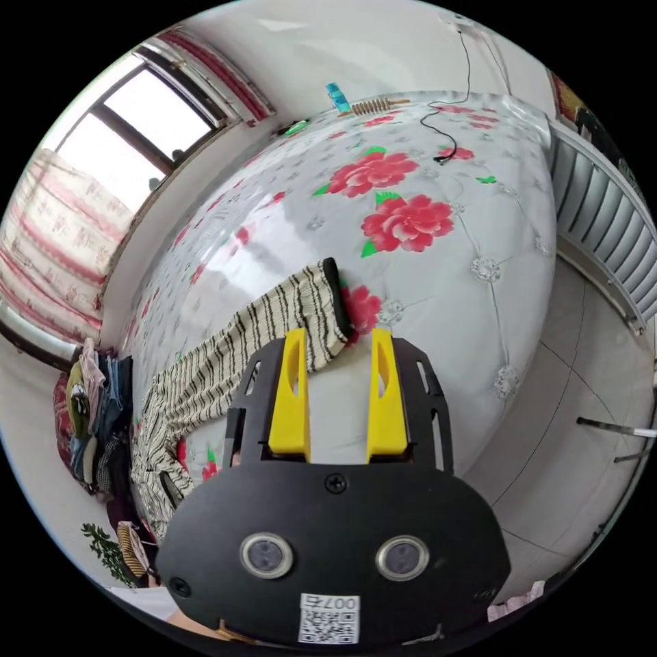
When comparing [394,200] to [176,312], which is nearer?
[394,200]

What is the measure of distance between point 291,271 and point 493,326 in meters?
0.363

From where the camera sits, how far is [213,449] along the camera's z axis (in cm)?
31.0

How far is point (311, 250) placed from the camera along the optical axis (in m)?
0.379

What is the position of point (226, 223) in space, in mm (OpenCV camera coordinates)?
(-471, -501, 711)

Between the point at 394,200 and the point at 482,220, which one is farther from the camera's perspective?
the point at 394,200

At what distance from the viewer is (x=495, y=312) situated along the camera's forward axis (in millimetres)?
192

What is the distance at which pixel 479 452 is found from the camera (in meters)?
0.152

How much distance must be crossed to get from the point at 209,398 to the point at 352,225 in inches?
18.52

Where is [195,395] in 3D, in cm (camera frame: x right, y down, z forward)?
(-32.2, 14.3, 38.0)

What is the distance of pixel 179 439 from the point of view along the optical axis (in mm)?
366

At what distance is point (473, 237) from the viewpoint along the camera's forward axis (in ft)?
0.766

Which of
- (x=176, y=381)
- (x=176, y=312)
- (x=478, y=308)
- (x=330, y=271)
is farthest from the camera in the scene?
(x=176, y=312)

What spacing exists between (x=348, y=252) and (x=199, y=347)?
0.422 meters

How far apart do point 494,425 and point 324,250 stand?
391 millimetres

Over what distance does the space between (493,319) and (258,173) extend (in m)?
1.329

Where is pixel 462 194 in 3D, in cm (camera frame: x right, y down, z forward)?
(26.1, -27.5, 26.5)

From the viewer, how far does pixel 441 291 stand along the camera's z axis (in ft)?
0.771

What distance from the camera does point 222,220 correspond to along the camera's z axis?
2.510 feet

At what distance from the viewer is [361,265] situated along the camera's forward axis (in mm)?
309

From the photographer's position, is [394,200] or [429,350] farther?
[394,200]

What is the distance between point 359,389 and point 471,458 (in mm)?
163

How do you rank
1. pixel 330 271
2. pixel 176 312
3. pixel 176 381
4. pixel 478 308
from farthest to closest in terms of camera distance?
1. pixel 176 312
2. pixel 176 381
3. pixel 330 271
4. pixel 478 308
